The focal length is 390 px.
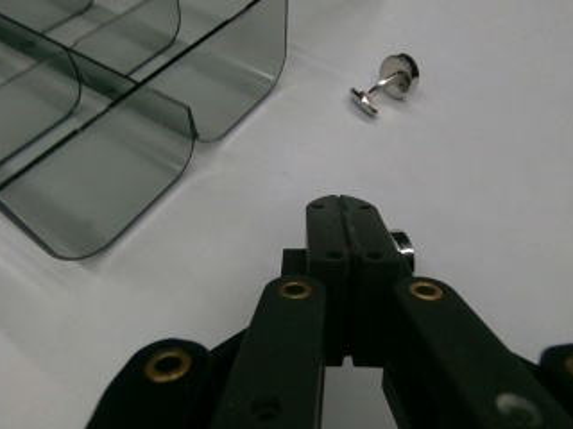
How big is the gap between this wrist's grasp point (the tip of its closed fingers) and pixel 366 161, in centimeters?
5.1

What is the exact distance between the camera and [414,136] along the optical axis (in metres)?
0.16

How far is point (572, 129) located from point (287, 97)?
12.4 cm

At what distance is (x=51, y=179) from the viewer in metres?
0.14

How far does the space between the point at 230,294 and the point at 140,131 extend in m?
0.08

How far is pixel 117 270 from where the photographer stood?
0.12m

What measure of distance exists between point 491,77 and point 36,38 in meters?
0.21

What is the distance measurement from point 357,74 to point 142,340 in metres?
0.14

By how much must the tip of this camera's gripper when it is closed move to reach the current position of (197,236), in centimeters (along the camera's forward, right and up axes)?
(2.0, -4.3, -0.1)

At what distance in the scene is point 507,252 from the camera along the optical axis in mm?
129

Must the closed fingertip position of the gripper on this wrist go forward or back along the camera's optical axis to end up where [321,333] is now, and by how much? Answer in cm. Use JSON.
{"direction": "back", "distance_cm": 5.4}

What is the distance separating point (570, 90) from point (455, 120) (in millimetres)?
65

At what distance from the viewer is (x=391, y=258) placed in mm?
72

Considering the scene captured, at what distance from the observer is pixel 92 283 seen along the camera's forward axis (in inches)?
4.83

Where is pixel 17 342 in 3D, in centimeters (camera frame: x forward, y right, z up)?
(11.3, -7.6, -3.6)

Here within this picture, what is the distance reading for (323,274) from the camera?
7.4 cm

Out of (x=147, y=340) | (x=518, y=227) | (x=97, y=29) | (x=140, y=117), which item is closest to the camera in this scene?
(x=147, y=340)

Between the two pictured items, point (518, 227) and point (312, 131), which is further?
point (312, 131)

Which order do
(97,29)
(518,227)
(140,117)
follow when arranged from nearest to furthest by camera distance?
(518,227)
(140,117)
(97,29)

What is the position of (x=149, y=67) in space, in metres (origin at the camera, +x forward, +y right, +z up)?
(0.181, -0.063, 0.068)

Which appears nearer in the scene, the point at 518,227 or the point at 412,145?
the point at 518,227

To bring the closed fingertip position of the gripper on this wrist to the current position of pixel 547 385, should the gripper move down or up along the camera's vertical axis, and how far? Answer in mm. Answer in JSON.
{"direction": "down", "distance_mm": 17}

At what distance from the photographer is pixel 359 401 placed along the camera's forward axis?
0.10 metres

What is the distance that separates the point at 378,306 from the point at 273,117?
111 mm

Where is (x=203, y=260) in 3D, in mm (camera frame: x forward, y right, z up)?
(127, -27, -15)

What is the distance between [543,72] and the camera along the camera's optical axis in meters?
0.18

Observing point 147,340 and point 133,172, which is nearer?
point 147,340
